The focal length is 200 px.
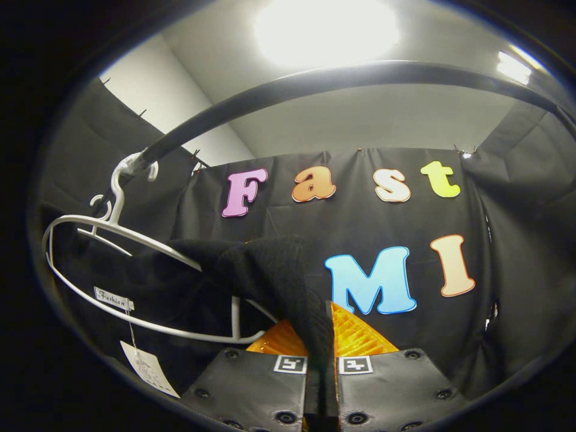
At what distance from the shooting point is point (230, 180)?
1.17 meters

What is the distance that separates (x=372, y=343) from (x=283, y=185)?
1.01 metres

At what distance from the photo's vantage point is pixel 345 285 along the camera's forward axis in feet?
2.14

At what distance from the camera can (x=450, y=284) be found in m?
0.48

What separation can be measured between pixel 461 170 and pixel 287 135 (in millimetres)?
2414

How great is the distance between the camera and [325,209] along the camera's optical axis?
88.2 centimetres

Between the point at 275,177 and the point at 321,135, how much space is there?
187.8 cm

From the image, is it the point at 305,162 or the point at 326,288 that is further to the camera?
the point at 305,162

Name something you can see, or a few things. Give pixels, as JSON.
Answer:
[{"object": "paper tag", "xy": [144, 366]}, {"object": "rail", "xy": [322, 84]}, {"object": "white hanger", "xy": [114, 225]}]

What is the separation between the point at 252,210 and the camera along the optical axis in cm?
99.4

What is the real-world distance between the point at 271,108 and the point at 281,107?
14.1 cm

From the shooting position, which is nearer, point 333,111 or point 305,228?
point 305,228

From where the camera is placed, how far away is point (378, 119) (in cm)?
203.6

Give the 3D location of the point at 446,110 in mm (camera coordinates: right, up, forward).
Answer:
(1914, 1603, 1466)

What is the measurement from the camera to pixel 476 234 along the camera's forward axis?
1.754ft

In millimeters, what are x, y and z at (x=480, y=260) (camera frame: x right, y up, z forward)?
(774, -210, 467)

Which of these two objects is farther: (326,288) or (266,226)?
(266,226)

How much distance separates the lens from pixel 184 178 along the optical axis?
1.25 m
